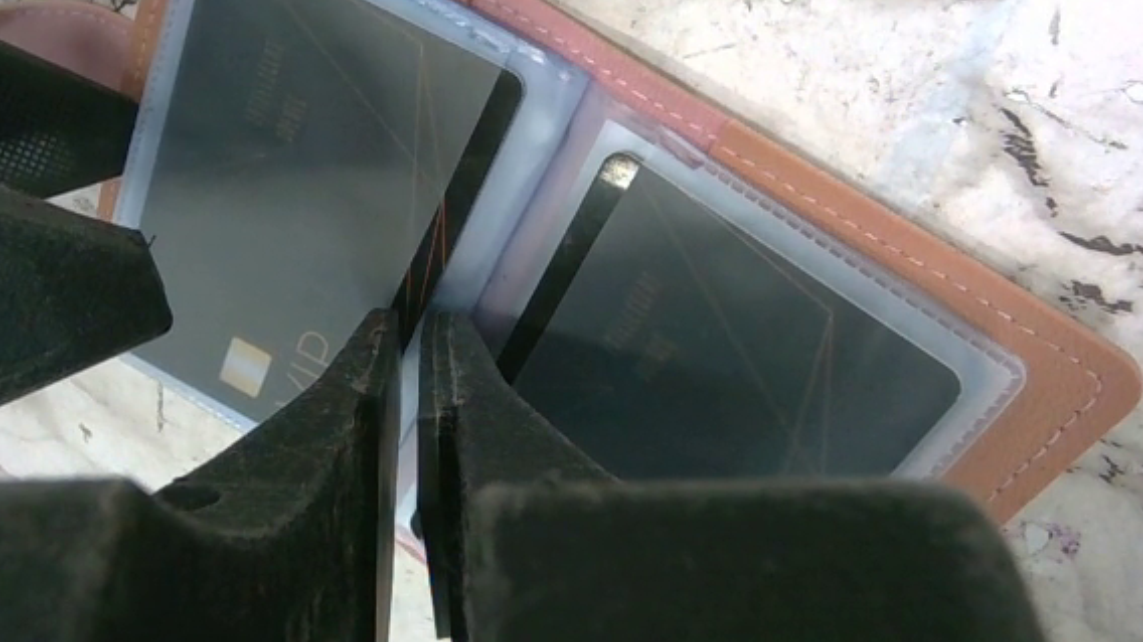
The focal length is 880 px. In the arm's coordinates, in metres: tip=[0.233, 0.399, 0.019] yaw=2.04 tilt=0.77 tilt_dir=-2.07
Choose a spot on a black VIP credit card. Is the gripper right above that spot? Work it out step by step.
Black VIP credit card: at (341, 115)
Going straight down, the gripper lands at: (436, 316)
Offset right in the picture: about -0.012 m
Offset up in the picture: about 0.036 m
Picture right, in the arm's axes = (cos(yaw), sin(yaw)) = (cos(2.04), sin(2.04)) = (-0.452, 0.892)
Picture up, in the arm's axes = (-sin(yaw), cos(yaw)) = (-0.892, -0.452)
Move = offset right * picture right + offset up * picture up = -0.012 * (-0.452, 0.892) + 0.036 * (-0.892, -0.452) = (-0.027, -0.027) m
Goal = tip + move = (0.233, 0.399) + (-0.027, -0.027) = (0.206, 0.372) m
Length of the move = sqrt((-0.027)^2 + (-0.027)^2) = 0.038 m
Lined up (within 0.02 m)? 0.038 >= 0.02, so no
